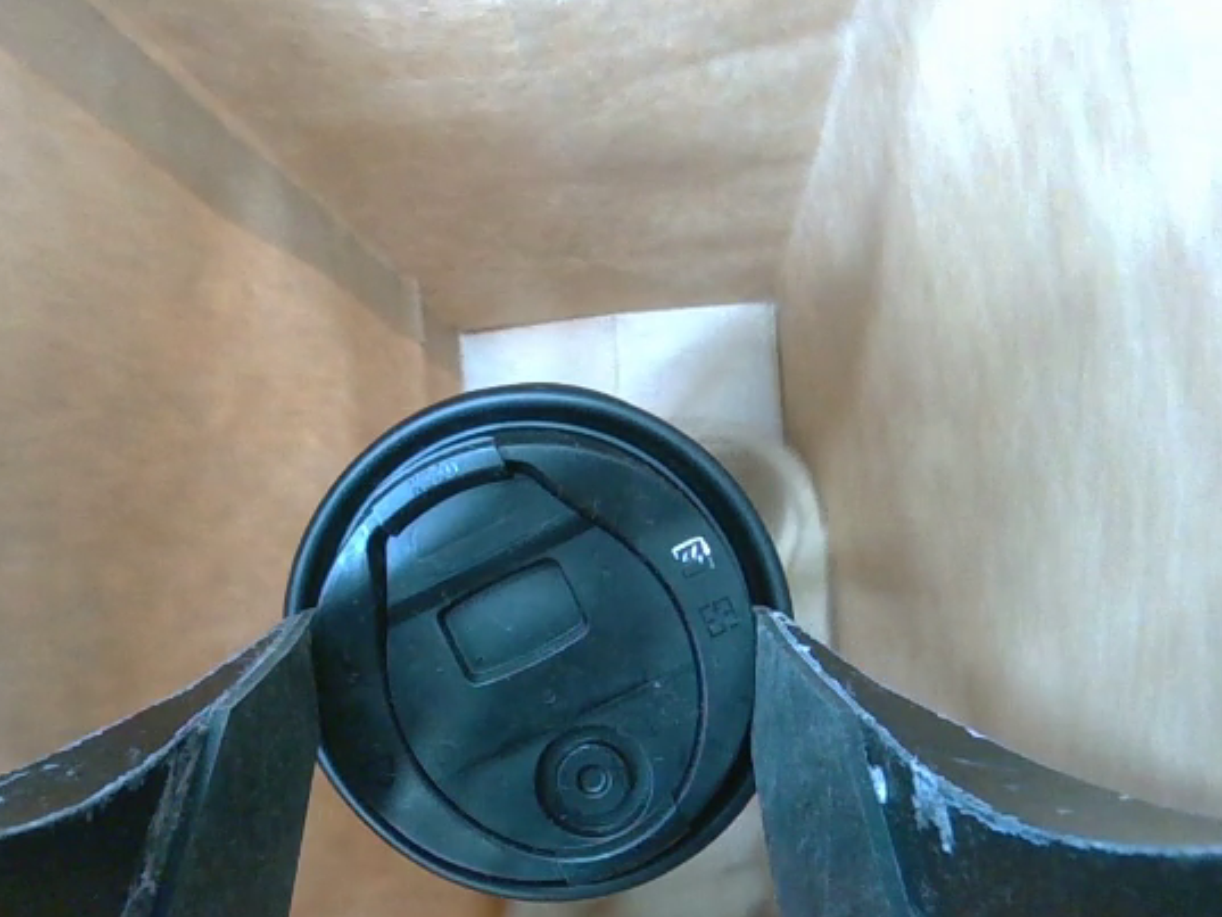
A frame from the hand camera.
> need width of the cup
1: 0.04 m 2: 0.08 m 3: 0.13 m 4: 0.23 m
2
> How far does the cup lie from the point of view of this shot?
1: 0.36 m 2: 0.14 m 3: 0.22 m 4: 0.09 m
2
